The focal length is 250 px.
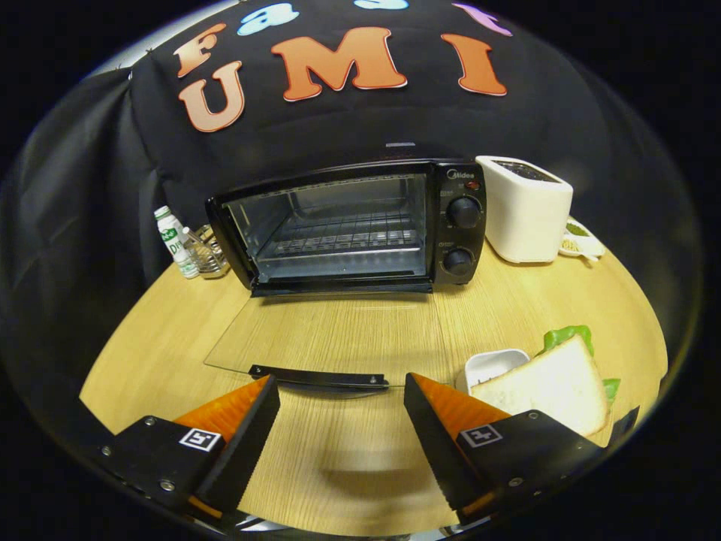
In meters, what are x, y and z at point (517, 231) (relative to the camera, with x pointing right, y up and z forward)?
(0.234, 0.069, 0.306)

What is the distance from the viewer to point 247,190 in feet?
0.820

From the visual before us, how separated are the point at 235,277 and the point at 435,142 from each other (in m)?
0.604

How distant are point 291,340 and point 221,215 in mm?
200

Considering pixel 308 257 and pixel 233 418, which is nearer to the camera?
pixel 233 418

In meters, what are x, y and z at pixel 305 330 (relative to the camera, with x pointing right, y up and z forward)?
(-0.069, -0.087, 0.299)

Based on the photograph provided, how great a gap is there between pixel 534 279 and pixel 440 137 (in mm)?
470

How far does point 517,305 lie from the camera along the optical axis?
28.6 cm

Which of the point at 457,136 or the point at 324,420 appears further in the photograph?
the point at 457,136

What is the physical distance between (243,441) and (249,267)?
0.287 metres

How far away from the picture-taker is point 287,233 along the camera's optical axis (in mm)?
425

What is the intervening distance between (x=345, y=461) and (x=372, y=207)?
45.4cm

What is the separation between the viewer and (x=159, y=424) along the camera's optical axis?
0.053 metres

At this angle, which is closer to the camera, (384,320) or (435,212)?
(435,212)

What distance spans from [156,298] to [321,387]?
1.527 ft

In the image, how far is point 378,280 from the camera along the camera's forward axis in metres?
0.318

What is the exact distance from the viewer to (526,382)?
0.154m

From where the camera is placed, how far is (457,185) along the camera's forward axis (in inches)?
8.60

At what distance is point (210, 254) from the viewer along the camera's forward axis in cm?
40.1

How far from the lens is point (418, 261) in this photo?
31.9cm

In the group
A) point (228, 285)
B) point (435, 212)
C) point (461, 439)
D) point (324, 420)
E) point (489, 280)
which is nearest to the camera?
point (461, 439)

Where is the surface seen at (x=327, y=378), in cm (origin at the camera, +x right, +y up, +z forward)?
(-2.7, -10.5, 18.9)

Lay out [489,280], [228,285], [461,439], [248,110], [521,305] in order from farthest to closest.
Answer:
[248,110]
[228,285]
[489,280]
[521,305]
[461,439]
